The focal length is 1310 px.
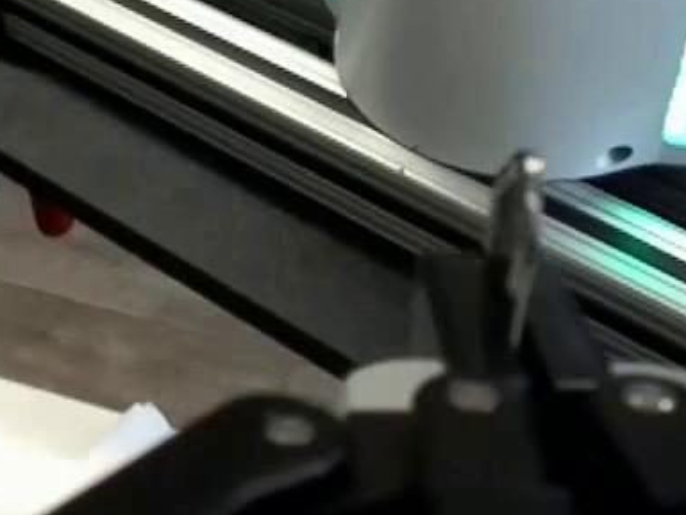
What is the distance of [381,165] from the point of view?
48.0cm

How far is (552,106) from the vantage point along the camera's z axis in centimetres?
45.4

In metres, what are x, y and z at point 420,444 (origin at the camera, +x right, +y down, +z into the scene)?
(0.007, 0.017, 0.123)

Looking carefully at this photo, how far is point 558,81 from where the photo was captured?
0.447 meters

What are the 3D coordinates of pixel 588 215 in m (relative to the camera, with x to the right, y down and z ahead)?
(0.085, -0.015, 0.465)

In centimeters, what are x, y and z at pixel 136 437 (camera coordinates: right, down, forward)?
(-5.9, 5.1, 37.2)

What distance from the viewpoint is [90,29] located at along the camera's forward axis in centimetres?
53.9

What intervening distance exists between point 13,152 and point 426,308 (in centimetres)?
40.5

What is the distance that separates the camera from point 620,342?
0.454 meters

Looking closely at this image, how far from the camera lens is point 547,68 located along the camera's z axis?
44.4 centimetres

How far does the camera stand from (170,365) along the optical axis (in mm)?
1544

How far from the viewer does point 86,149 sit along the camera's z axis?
0.534 metres

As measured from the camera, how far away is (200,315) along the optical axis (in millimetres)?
1604
